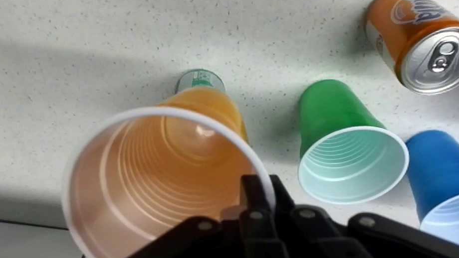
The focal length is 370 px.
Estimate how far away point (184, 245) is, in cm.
11.0
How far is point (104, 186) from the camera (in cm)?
18.3
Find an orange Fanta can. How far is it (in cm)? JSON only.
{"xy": [427, 44], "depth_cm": 26.5}
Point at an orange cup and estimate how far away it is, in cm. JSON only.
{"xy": [154, 172], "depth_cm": 21.5}
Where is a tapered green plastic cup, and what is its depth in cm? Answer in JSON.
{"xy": [354, 155], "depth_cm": 36.2}
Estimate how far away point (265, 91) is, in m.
0.413
